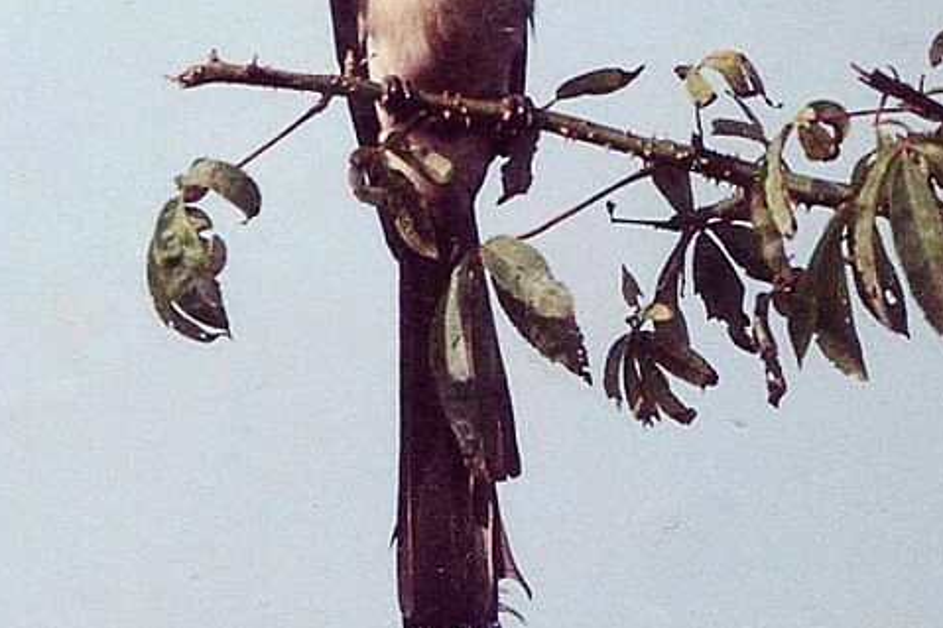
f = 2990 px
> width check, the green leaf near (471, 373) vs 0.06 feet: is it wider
Yes.
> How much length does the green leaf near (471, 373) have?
About 0.4 feet.
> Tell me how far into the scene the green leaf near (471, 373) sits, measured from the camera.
About 6.0 feet.
